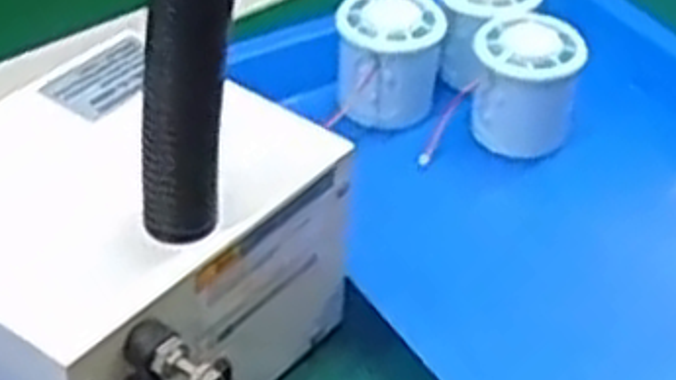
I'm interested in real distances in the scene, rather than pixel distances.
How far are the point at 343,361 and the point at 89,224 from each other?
143mm

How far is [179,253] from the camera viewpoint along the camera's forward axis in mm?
474

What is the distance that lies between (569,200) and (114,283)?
30.1 centimetres

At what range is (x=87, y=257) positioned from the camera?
1.556 feet

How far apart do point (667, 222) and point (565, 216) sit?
0.053 meters

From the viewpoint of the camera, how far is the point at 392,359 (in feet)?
1.906

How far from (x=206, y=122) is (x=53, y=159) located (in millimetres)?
90

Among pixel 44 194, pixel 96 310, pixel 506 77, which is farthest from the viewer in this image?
pixel 506 77

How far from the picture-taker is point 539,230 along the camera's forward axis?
685 millimetres

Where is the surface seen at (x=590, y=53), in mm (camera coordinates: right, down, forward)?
(130, -70, 677)

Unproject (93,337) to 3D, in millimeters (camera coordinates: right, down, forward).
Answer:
(-82, 50, 443)

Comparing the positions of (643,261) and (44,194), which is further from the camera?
(643,261)

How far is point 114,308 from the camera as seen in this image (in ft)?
1.494

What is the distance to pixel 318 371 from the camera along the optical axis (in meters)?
0.569

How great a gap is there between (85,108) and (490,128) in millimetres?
232

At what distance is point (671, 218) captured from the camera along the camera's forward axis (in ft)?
2.238

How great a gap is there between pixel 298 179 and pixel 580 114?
0.226m

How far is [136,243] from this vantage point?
47.8cm

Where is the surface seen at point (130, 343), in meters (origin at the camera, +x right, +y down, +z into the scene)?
(-0.072, 0.053, 0.454)

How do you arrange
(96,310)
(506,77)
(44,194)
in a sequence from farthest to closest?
1. (506,77)
2. (44,194)
3. (96,310)

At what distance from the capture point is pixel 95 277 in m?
0.466

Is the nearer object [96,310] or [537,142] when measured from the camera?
[96,310]
